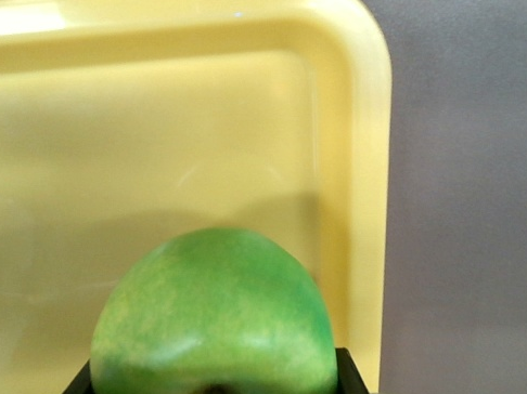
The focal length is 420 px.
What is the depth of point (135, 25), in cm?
14.1
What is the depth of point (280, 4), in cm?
13.6
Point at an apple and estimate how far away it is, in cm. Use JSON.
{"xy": [214, 327], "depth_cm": 11.0}
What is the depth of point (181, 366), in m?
0.110
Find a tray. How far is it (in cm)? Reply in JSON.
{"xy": [365, 165], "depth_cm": 15.2}
